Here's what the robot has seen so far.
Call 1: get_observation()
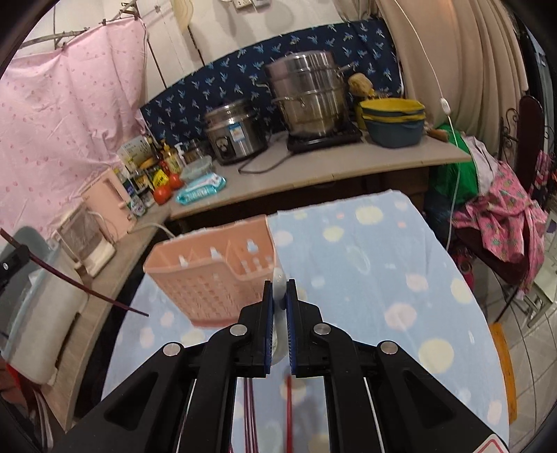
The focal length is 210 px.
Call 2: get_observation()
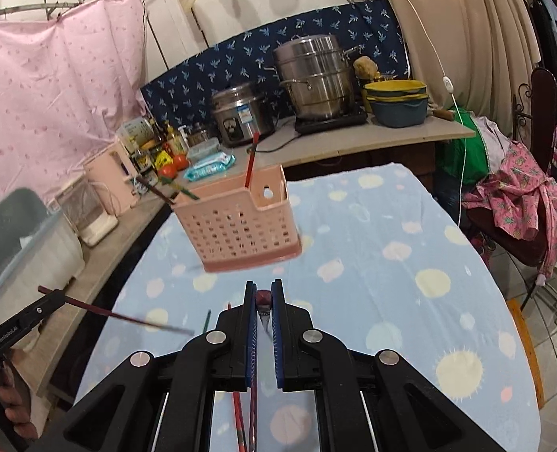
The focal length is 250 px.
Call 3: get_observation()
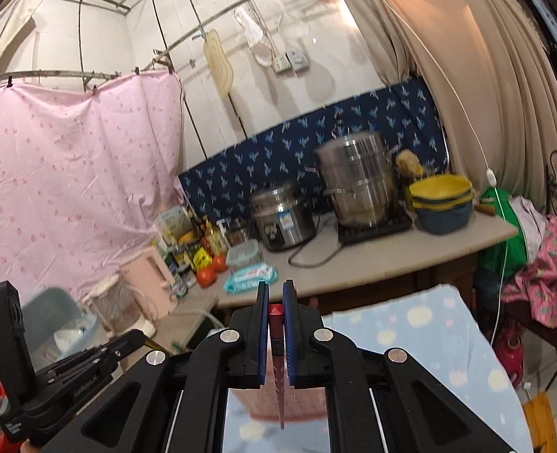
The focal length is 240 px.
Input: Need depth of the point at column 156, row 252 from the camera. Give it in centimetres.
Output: 73.9
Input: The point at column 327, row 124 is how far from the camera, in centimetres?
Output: 104.4
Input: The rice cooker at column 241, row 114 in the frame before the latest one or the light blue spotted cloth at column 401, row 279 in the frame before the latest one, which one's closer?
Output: light blue spotted cloth
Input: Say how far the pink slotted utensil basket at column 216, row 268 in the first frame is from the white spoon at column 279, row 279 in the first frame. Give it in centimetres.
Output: 14.6
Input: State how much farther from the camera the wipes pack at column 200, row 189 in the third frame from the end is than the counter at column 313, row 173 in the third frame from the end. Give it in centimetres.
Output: 10.0
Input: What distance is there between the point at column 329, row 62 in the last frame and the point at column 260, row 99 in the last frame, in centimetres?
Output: 43.1
